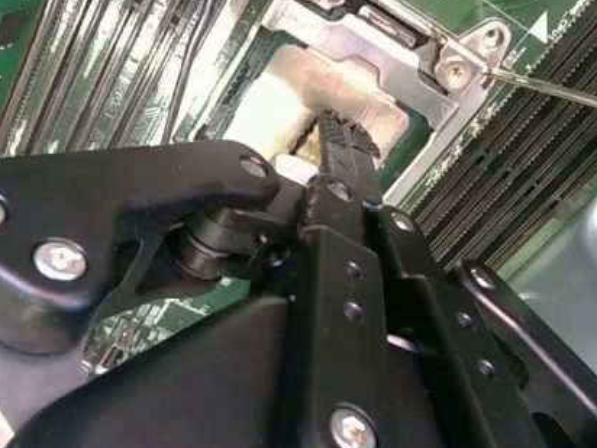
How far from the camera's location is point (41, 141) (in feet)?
0.542

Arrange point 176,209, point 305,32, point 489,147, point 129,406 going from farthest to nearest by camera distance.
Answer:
point 489,147
point 305,32
point 176,209
point 129,406

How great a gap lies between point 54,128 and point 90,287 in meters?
0.110

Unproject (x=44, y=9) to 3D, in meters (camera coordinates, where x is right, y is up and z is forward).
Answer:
(-0.065, 0.054, 0.141)

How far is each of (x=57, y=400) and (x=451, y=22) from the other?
0.432 ft

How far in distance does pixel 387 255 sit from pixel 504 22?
0.079 metres

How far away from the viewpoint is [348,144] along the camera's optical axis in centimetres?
14.9

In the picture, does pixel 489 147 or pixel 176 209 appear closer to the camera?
pixel 176 209

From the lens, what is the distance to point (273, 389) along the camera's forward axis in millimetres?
72

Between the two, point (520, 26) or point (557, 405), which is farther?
point (520, 26)

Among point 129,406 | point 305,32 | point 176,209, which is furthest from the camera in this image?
point 305,32

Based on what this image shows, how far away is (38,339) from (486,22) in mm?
132

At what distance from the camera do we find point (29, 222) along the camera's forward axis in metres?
0.072

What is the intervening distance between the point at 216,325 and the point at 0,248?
2.8 centimetres

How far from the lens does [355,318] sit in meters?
0.084

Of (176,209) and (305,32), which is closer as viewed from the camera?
(176,209)

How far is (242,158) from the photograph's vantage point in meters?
0.114

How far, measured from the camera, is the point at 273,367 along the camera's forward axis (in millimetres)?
76

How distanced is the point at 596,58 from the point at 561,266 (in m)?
0.067

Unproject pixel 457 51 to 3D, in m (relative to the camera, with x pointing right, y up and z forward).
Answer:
(0.042, 0.046, 0.150)

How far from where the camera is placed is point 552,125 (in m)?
0.163

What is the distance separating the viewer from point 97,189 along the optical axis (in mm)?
84

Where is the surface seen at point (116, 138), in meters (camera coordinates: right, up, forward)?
(-0.053, 0.025, 0.166)
